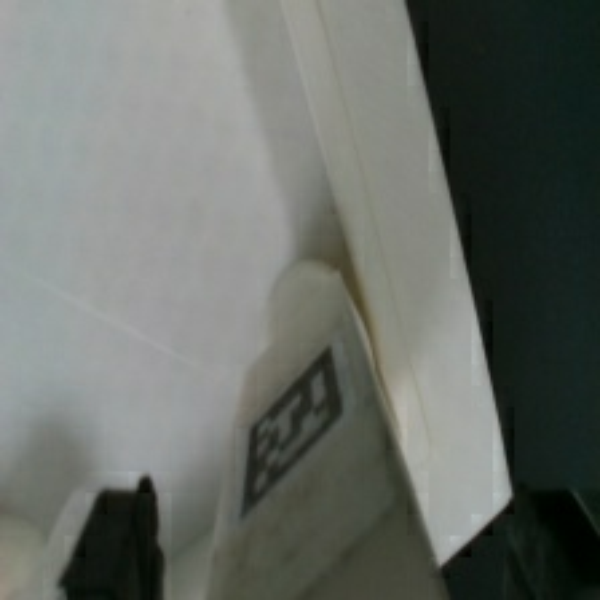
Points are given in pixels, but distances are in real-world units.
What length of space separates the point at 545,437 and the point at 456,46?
8.7 centimetres

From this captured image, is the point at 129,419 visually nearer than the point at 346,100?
No

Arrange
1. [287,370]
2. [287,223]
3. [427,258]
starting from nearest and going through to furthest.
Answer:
[287,370]
[427,258]
[287,223]

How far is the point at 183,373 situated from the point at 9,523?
6.3 cm

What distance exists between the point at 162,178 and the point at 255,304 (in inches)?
1.45

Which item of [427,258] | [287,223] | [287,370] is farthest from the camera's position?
[287,223]

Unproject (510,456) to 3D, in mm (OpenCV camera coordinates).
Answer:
(76, 33, 156)

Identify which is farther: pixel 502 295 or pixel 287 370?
pixel 502 295

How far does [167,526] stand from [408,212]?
99 mm

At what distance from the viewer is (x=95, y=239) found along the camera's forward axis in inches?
5.24

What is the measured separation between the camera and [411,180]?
113 millimetres

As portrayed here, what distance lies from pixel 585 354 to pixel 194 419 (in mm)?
140

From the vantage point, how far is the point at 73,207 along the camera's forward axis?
5.18 inches

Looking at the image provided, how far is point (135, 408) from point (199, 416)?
0.068ft

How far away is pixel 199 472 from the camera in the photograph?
0.472 ft

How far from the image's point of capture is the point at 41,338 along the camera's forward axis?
0.444ft

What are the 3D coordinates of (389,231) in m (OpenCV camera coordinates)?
(0.023, -0.010, 0.115)

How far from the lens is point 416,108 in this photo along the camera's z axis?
111mm

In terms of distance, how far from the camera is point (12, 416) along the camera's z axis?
0.137 metres

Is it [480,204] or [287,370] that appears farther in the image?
[480,204]

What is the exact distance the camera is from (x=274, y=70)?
13.1cm

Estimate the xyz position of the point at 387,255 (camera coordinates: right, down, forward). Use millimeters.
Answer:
(23, -6, 116)

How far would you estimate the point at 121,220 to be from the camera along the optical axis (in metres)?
0.133
